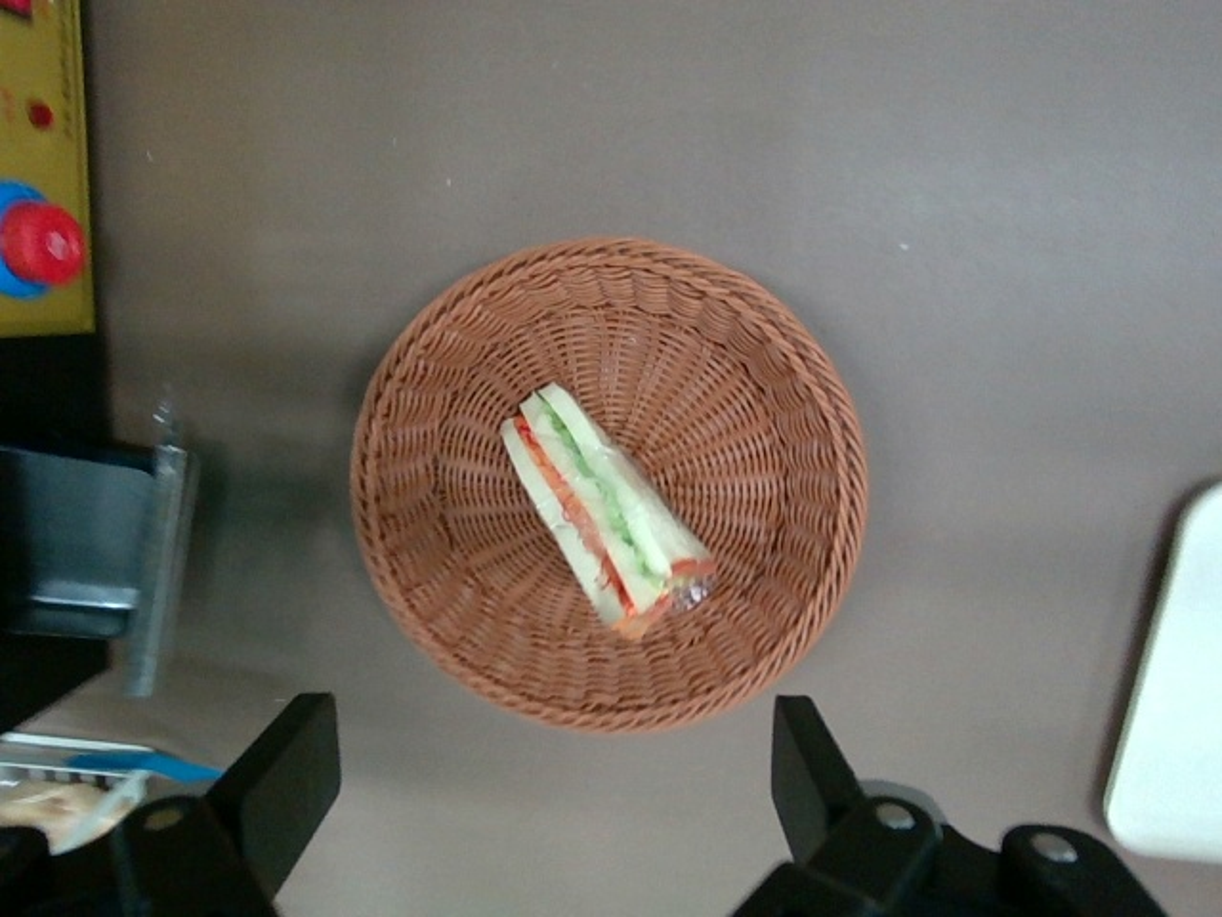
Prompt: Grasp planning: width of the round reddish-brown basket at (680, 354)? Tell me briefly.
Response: 290 millimetres or so.

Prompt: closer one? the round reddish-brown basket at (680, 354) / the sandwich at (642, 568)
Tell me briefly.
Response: It's the sandwich.

